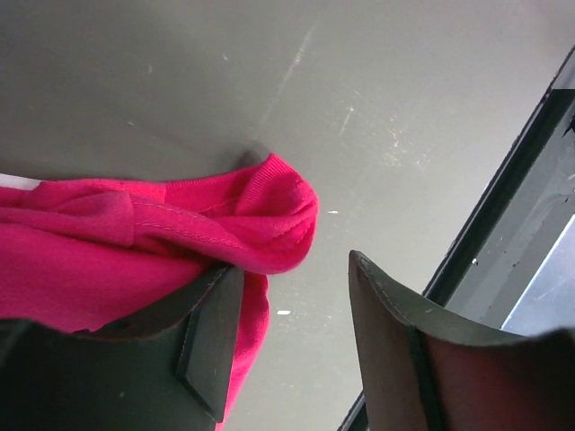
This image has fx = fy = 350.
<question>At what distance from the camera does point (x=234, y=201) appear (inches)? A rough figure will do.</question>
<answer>6 in.</answer>
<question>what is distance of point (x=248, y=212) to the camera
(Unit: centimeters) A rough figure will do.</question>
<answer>14 cm.</answer>
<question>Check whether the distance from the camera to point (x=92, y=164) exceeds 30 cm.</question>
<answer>No.</answer>
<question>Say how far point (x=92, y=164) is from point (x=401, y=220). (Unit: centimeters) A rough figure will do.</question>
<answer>17 cm.</answer>
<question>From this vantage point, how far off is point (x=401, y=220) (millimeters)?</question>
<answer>216 mm.</answer>
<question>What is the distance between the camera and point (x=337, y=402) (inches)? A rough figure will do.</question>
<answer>10 in.</answer>
